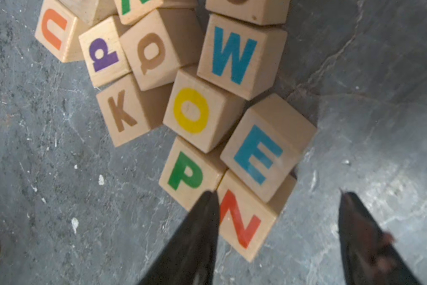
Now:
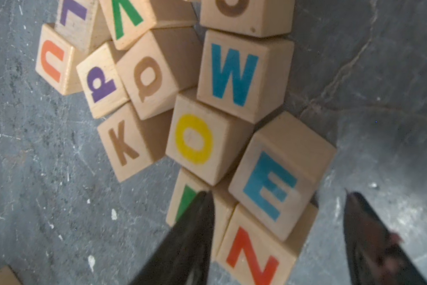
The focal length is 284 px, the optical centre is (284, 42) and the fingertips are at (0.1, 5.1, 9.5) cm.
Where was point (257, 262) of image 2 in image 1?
[242, 220]
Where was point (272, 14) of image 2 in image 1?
[272, 6]
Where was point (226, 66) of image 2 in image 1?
[227, 48]
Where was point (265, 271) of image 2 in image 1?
[248, 228]
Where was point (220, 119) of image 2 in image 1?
[217, 94]
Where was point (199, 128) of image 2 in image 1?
[197, 102]
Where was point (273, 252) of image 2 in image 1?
[256, 212]
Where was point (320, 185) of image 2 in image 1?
[301, 159]
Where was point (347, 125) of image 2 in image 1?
[328, 109]
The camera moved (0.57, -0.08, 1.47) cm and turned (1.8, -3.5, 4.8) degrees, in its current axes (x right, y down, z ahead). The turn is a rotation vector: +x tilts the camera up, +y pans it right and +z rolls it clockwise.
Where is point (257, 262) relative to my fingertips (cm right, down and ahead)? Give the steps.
Same point in image 1: (242, 220)
Lens distortion: small
Corrected for the turn = (242, 220) rotated by (-1.8, 3.5, -4.8) degrees = (274, 234)
Disparity in y = 234 - 262 = -28 px
Pixels from centre = 234 - 42 = 192 px
Depth = (focal length · move down - pixels from centre · move ahead) / disparity = (284 · (-0.08) - 192 · 1.47) / (-28) = (-22.72 - 282.24) / (-28) = -304.96 / (-28) = 10.9 cm
Right of the camera ≈ -1.0 cm
Down from the camera ≈ 7.9 cm
Offset = (right, down, depth) - fingertips = (-1.0, 7.9, 10.9) - (0.1, 5.1, 9.5) = (-1.1, 2.8, 1.4) cm
If I closed now, would that point be between the fingertips? no
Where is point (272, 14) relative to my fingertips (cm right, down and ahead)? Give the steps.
Same point in image 1: (272, 6)
Lens distortion: small
Corrected for the turn = (272, 6) rotated by (-1.8, 3.5, -4.8) degrees = (287, 15)
Disparity in x = 287 - 272 = 15 px
Pixels from centre = 287 - 284 = 3 px
Depth = (focal length · move right - pixels from centre · move ahead) / disparity = (284 · 0.57 - 3 · 1.47) / 15 = (161.88 - 4.41) / 15 = 157.47 / 15 = 10.5 cm
Right of the camera = (x - centre x) · depth / focal length = (272 - 284) · 10.5 / 284 = -0.4 cm
Down from the camera = (y - centre y) · depth / focal length = (14 - 42) · 10.5 / 284 = -1.0 cm
Offset = (right, down, depth) - fingertips = (-0.4, -1.0, 10.5) - (0.1, 5.1, 9.5) = (-0.5, -6.1, 1.0) cm
If I closed now, would that point be between the fingertips? no
